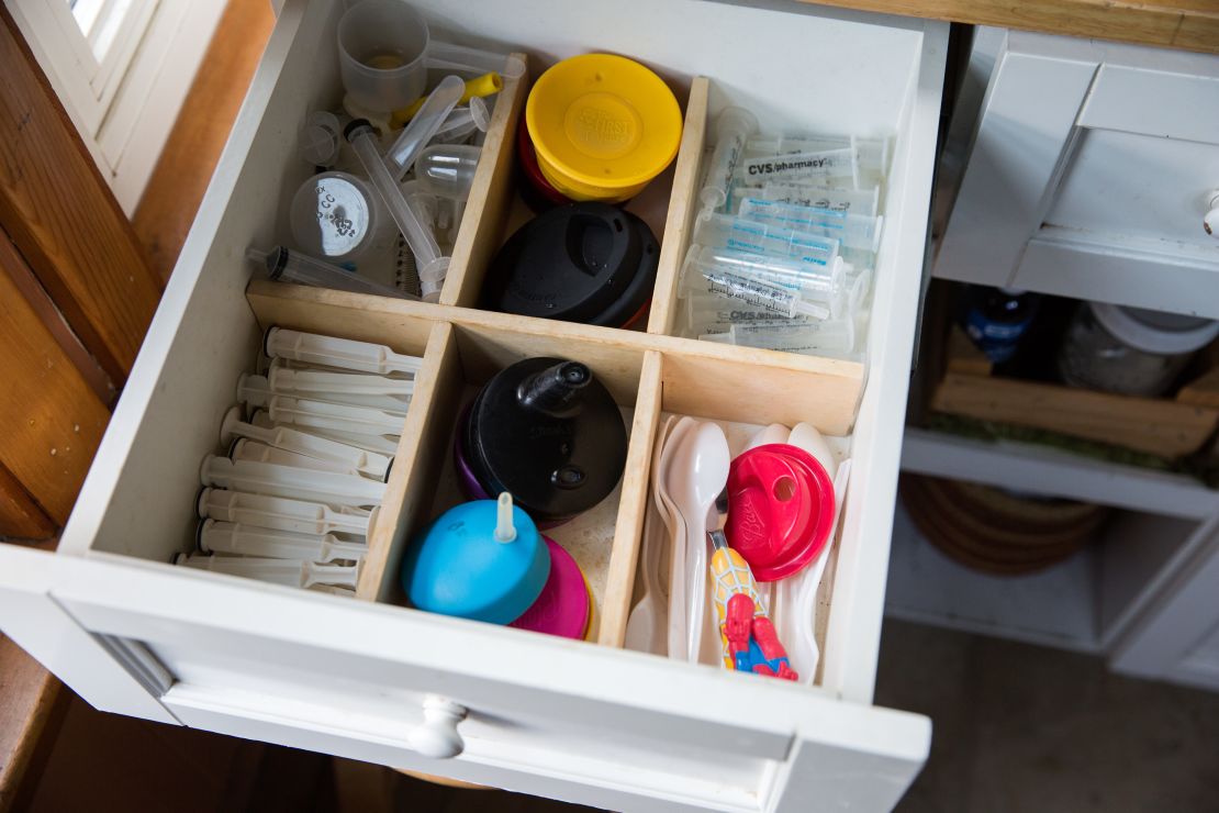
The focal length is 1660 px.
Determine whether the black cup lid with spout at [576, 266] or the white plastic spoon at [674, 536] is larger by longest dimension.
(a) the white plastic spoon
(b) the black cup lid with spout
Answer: (a) the white plastic spoon
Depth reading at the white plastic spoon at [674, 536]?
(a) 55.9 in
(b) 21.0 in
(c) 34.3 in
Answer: (c) 34.3 in
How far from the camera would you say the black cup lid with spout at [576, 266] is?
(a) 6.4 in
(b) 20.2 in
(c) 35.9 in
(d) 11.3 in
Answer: (c) 35.9 in
